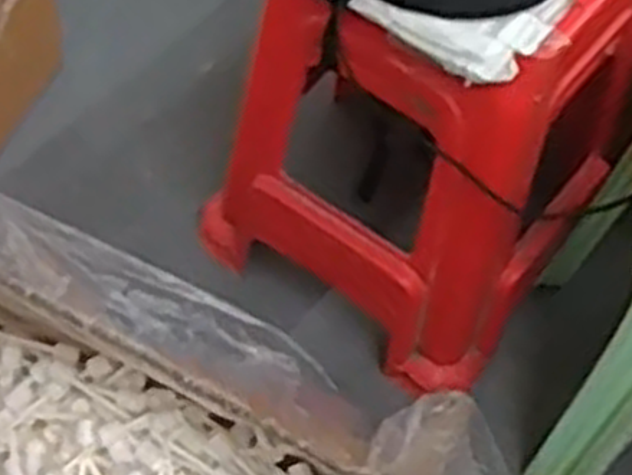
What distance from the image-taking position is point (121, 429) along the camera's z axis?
90.1 cm

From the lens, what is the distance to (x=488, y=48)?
37.87 inches

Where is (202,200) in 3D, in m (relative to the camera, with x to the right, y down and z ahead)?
(-0.142, -0.045, 1.419)

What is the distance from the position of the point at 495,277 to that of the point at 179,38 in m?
0.664

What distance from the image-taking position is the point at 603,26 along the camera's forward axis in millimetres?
1058

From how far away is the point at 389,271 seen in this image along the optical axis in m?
1.191

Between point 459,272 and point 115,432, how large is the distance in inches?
16.68

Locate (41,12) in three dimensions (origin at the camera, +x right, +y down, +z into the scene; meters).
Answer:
(-0.324, -0.264, 1.349)

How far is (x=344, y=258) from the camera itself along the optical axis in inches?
47.95

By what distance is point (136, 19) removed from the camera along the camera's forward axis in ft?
5.445

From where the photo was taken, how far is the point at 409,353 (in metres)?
1.243

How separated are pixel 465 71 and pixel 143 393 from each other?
0.384m

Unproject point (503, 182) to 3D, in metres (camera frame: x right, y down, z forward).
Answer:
(0.175, -0.051, 1.062)

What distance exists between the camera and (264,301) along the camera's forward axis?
1.335 meters

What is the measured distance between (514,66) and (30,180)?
2.266 ft

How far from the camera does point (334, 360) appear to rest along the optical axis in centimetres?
129.5

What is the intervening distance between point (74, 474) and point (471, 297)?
481 mm
